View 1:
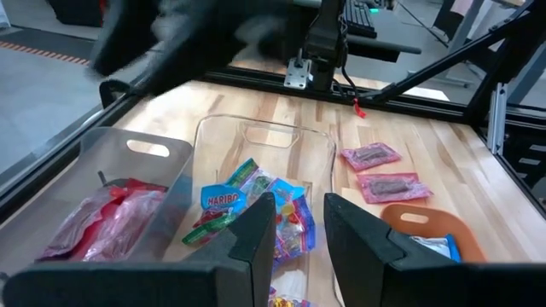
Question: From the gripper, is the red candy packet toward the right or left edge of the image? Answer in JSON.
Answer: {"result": "right"}

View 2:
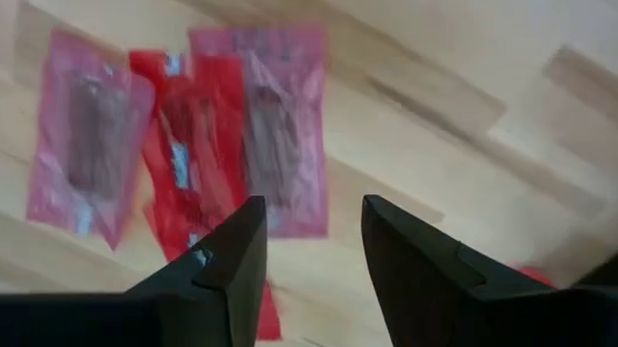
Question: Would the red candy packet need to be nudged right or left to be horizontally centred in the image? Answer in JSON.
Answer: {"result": "right"}

